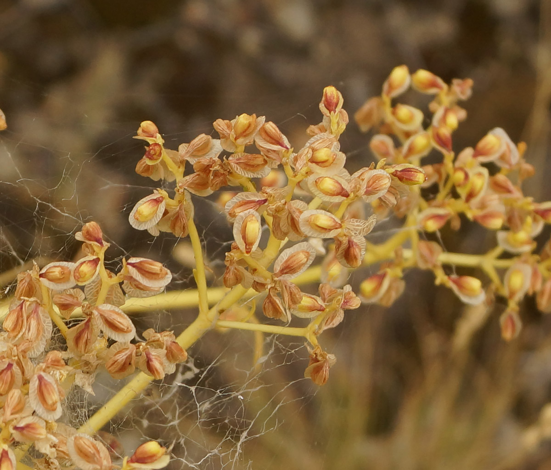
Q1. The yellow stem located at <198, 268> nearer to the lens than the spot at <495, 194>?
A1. yes

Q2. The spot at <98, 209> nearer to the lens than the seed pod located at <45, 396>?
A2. no

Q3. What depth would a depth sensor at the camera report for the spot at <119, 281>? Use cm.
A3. 12.5 cm

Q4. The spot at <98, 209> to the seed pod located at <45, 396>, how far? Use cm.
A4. 4.6 cm

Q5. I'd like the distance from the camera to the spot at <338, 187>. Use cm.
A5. 12.5 cm

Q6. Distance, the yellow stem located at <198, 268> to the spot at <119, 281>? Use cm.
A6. 1.4 cm

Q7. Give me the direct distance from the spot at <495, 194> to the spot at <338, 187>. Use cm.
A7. 4.7 cm

